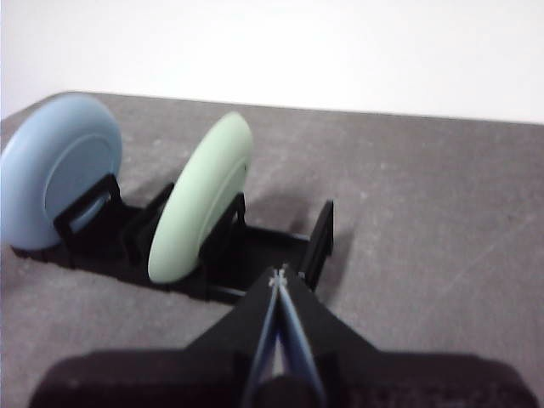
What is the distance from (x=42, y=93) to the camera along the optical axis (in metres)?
1.04

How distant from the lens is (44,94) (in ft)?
3.40

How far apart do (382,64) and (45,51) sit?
81.4cm

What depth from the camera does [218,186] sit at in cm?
34.8

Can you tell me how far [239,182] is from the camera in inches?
17.10

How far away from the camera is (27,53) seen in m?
0.97

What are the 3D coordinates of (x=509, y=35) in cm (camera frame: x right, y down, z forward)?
(37.9, -27.6, 63.1)

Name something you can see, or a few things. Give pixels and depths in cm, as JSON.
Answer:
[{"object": "green plate", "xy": [202, 208], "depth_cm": 33.7}]

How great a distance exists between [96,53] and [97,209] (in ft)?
1.87

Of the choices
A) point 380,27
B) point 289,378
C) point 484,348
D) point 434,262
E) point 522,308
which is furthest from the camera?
point 380,27

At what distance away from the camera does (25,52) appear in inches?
38.20

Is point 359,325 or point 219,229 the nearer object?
point 359,325

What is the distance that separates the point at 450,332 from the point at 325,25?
0.57 metres

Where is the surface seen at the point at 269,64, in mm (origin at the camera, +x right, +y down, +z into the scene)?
(-18, -286, 790)

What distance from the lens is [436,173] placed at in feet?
1.92

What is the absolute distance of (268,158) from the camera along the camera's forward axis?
0.66m

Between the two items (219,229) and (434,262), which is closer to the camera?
(219,229)

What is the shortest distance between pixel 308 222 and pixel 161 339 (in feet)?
0.77
